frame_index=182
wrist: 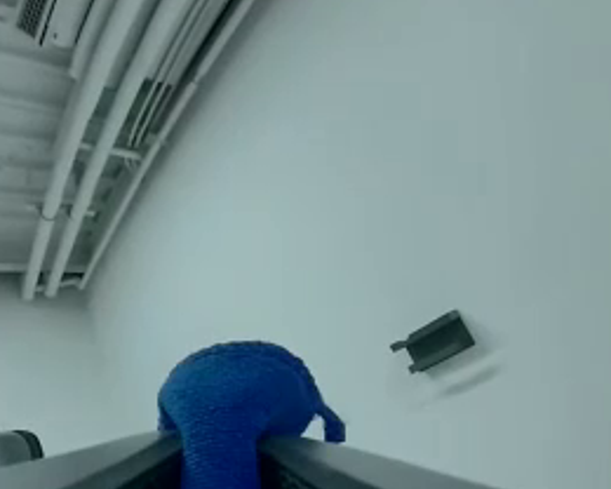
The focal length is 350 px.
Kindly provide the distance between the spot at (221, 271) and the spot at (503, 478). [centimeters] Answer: 120.9
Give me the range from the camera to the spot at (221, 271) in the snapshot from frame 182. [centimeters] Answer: 146.7
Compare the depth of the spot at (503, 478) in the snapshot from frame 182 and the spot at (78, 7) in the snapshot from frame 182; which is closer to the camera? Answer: spot at (503, 478) in the snapshot from frame 182
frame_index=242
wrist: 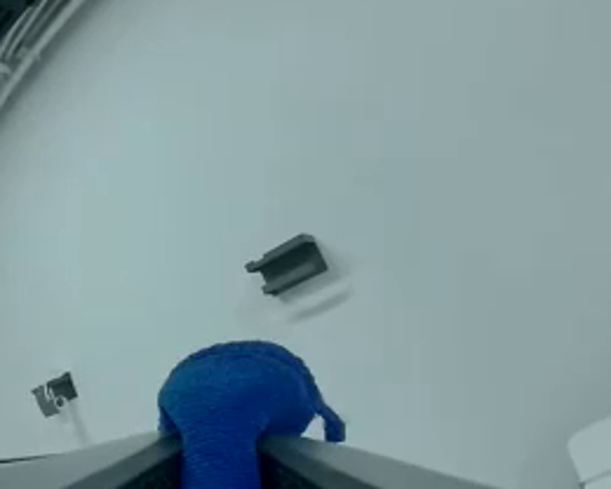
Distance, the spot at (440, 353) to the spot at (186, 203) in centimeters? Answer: 82.1
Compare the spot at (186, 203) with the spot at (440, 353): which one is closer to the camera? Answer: spot at (440, 353)
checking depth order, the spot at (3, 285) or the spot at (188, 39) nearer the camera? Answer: spot at (188, 39)
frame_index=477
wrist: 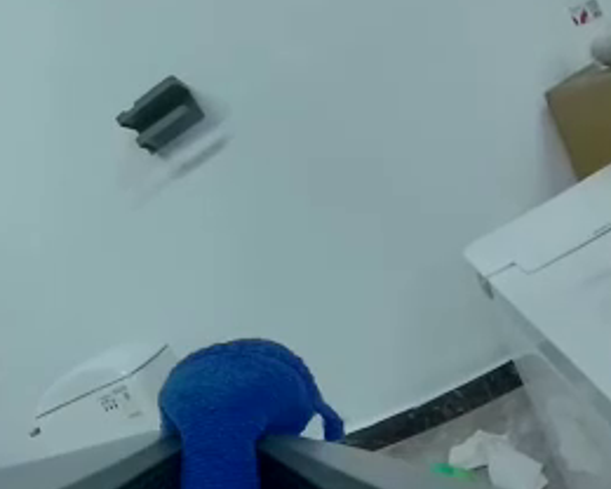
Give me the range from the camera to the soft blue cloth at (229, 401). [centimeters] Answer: 9.8
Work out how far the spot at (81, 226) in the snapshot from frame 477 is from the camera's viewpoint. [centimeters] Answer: 86.9
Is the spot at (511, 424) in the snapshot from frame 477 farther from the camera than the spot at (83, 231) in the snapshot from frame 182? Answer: No.
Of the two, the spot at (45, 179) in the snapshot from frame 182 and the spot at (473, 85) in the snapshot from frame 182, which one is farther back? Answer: spot at (45, 179) in the snapshot from frame 182
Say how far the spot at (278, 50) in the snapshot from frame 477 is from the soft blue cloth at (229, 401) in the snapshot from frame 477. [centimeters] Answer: 84.6
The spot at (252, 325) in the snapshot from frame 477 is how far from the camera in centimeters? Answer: 90.6
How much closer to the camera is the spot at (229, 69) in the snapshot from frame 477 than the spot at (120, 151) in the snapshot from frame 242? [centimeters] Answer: 34.8
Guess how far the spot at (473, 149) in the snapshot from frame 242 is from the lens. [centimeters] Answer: 82.1
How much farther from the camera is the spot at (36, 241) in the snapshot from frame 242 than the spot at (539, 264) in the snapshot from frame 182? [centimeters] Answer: 49.5
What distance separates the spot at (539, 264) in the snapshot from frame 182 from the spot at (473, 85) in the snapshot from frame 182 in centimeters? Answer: 47.2
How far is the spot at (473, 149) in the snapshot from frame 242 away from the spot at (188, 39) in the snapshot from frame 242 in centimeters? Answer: 93.7
